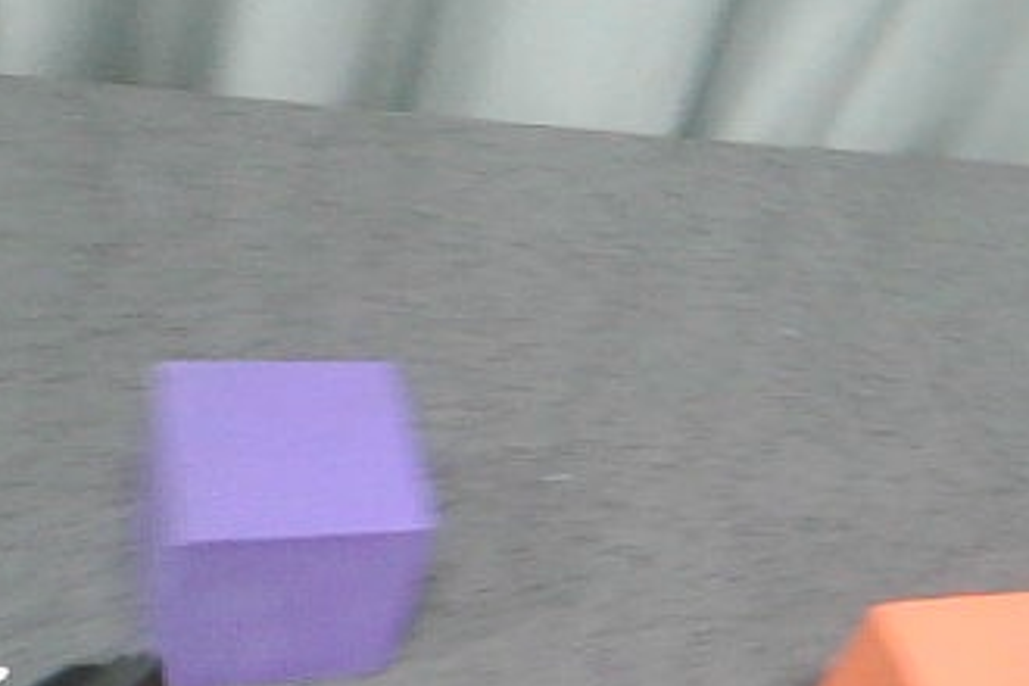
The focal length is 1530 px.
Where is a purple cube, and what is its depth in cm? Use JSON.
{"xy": [294, 506], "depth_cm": 37.3}
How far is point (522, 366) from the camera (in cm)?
52.6
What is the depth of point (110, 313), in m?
0.48
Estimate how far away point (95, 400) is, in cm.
45.7
